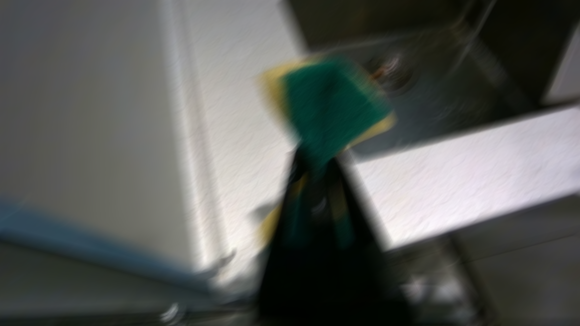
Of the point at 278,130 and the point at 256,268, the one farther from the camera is the point at 278,130.
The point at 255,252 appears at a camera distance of 29.0 cm.
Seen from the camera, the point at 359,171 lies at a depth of 32.5 cm.
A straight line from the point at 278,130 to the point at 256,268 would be 15.9 cm long.
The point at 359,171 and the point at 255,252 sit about 14.0 cm from each other.
